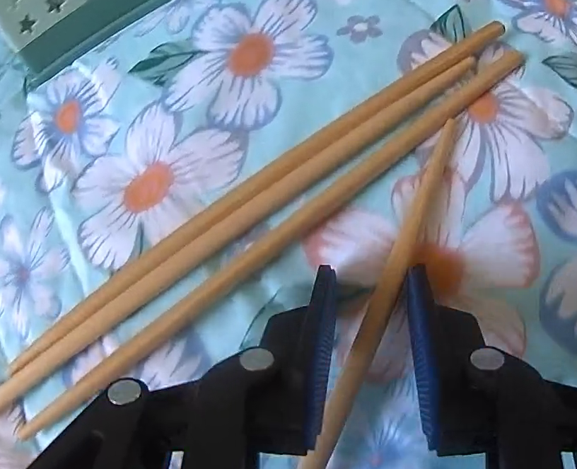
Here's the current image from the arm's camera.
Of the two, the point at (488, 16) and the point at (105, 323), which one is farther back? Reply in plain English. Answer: Farther: the point at (488, 16)
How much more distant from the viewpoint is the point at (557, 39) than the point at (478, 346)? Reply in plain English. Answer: Approximately 2.5 inches.
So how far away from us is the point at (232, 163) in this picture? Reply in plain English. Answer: Roughly 5.7 inches.
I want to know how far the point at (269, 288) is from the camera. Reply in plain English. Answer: About 5.2 inches from the camera.
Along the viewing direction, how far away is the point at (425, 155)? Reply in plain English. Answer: It's about 5.4 inches away.
